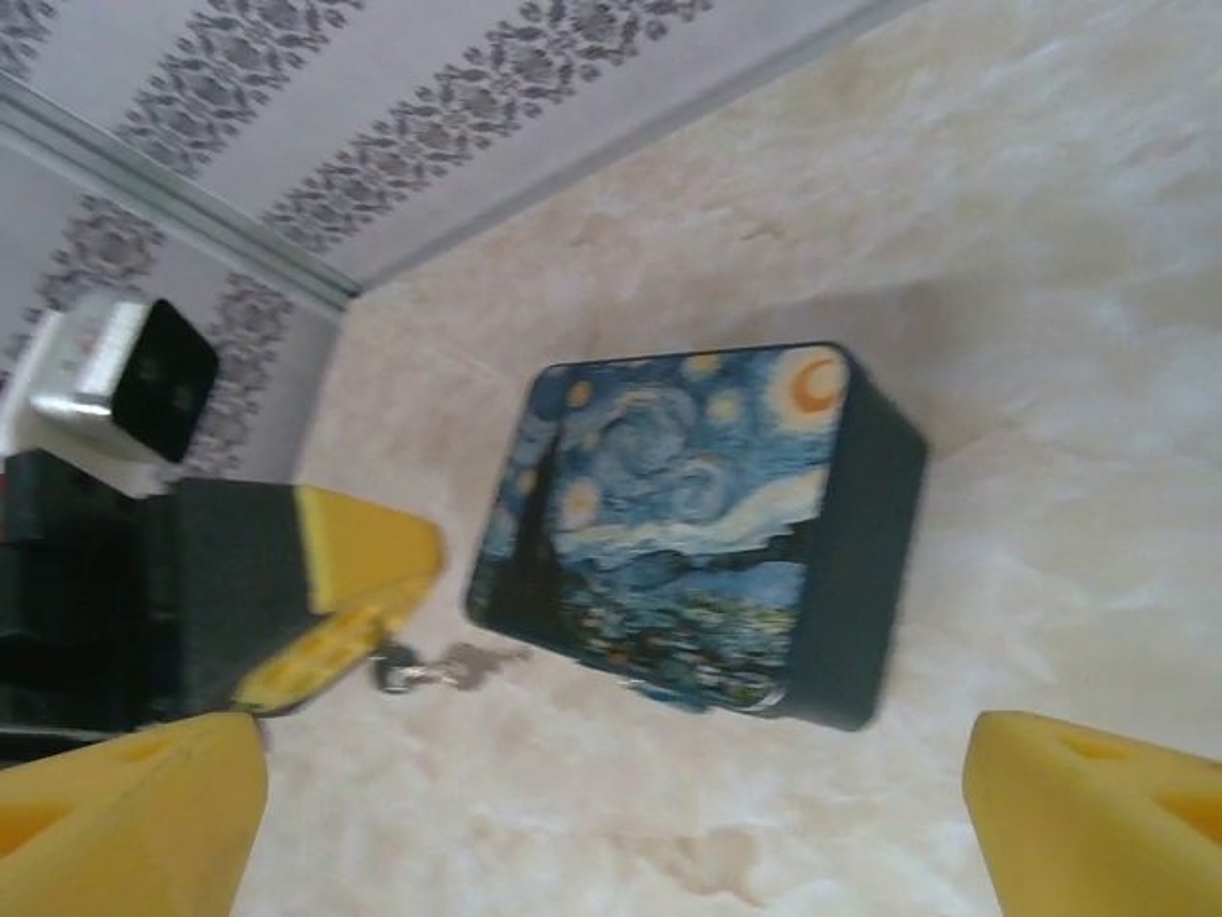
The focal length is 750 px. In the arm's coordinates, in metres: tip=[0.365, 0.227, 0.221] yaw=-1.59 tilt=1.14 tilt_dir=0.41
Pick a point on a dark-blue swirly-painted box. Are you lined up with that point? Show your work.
Dark-blue swirly-painted box: pixel (697, 535)
Going straight down, the gripper lands at: (1070, 835)
Error right in the image ≈ -0.076 m
Error up in the image ≈ 0.098 m
Image right, in the arm's axes = (cos(yaw), sin(yaw)) = (cos(-1.59), sin(-1.59)) = (-0.019, -1.000)
Image up, in the arm's axes = (-sin(yaw), cos(yaw)) = (1.000, -0.019)
Move = error right × image right + error up × image up = -0.076 × (-0.019, -1.000) + 0.098 × (1.000, -0.019) = (0.099, 0.074) m
Goal = tip + move = (0.365, 0.227) + (0.099, 0.074) = (0.464, 0.301) m
Length of the move = √(0.099² + 0.074²) = 0.124 m
Lined up (within 0.02 m)? 0.124 ≥ 0.02, so no
